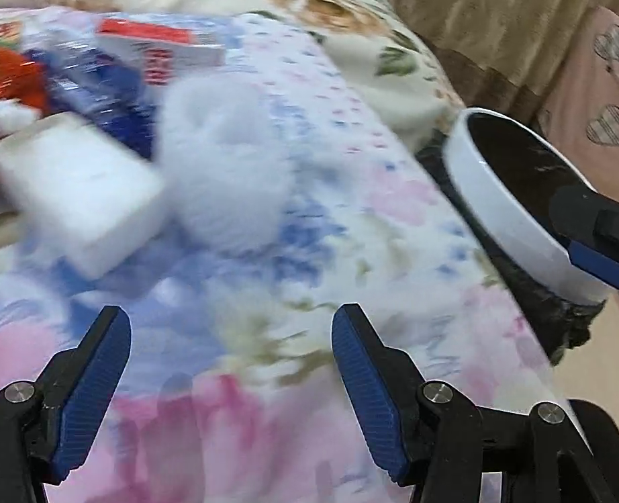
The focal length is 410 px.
- Is the spot at pixel (317, 316) further away from the camera than the spot at pixel (295, 40)?
- no
- Which is the more faraway one, the spot at pixel (290, 466) or the spot at pixel (274, 53)?
- The spot at pixel (274, 53) is the farther one.
- Estimate how far from the lens the spot at pixel (495, 399) is.
- It's roughly 18.7 centimetres from the lens.
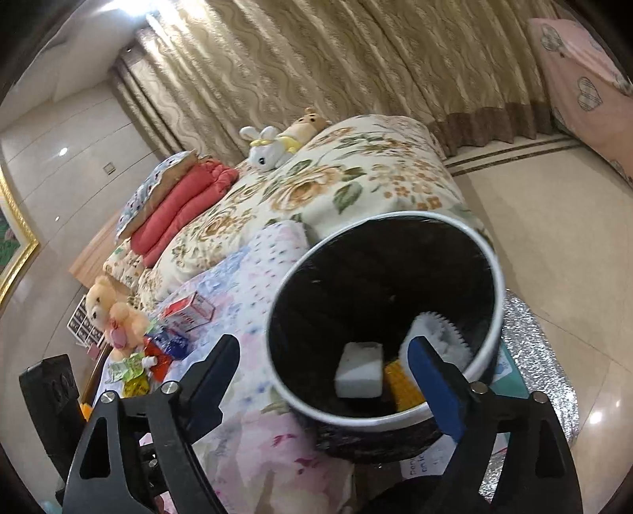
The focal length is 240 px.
- Is the spot at pixel (250, 95) further away from the camera than the spot at pixel (329, 265)?
- yes
- Which is the more faraway one, the spot at pixel (141, 197) or the spot at pixel (462, 357)?
- The spot at pixel (141, 197) is the farther one.
- Estimate how far from the lens the spot at pixel (317, 116) is.
- It's roughly 82.6 centimetres from the lens.
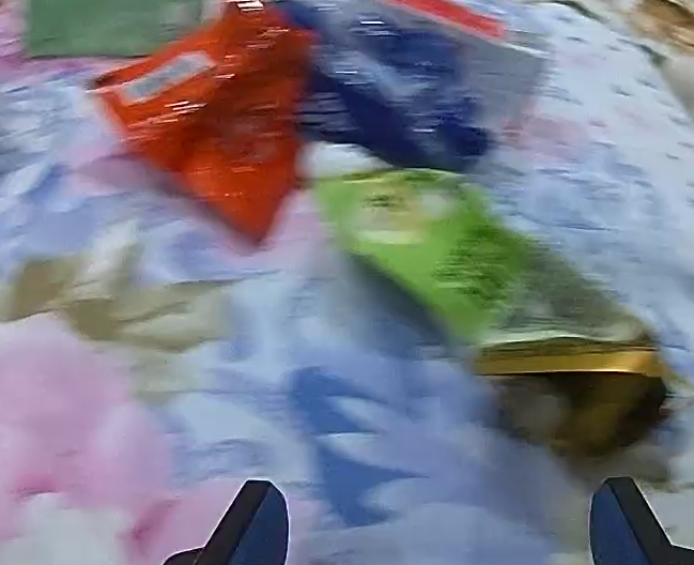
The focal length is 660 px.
- Is the spot at pixel (674, 80) further away from the camera than the spot at pixel (521, 535)?
- yes
- Which is the more faraway one, the spot at pixel (505, 330) or the spot at pixel (76, 2)?
- The spot at pixel (76, 2) is the farther one.
- Estimate how far from the lens the spot at pixel (140, 477) is.
- It's roughly 14.5 centimetres from the lens.
